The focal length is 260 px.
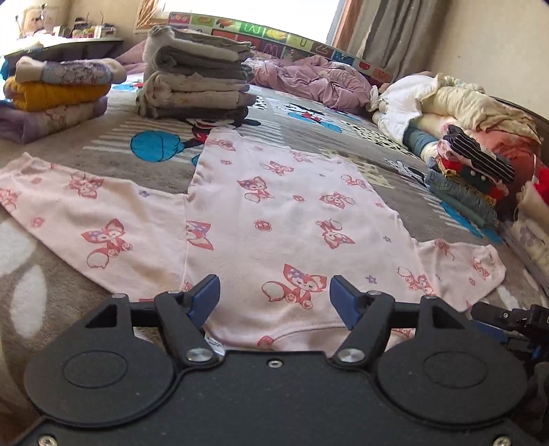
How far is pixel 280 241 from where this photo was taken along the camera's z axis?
0.224 meters

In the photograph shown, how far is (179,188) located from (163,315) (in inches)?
7.59

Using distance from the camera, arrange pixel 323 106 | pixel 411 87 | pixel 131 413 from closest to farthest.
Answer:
pixel 131 413 < pixel 411 87 < pixel 323 106

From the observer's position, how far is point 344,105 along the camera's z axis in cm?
132.3

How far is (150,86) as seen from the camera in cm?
38.1

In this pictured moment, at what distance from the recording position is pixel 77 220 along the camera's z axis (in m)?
0.162

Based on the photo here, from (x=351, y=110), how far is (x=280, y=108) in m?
0.748

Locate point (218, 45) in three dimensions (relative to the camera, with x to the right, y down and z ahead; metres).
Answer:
(-0.118, -0.362, 0.428)

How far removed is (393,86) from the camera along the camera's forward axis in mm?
1236

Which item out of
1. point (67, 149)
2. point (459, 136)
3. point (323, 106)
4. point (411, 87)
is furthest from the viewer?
point (323, 106)

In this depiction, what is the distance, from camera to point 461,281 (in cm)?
25.9

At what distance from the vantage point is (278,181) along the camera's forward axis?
1.041ft

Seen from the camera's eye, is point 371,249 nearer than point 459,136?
Yes

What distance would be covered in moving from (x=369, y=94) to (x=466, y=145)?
1109mm

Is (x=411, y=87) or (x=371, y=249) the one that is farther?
(x=411, y=87)

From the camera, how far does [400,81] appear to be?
122.1 cm

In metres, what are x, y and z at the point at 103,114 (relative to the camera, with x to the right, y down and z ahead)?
(-0.342, -0.212, 0.389)

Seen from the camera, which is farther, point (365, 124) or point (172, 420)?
point (365, 124)

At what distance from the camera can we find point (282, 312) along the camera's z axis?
16.5cm

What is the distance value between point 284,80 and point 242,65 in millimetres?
907

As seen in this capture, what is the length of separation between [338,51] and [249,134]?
1.541m

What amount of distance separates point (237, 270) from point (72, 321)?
12.2 cm

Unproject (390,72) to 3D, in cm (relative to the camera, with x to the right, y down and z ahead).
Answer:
(87.8, -113.2, 157.2)
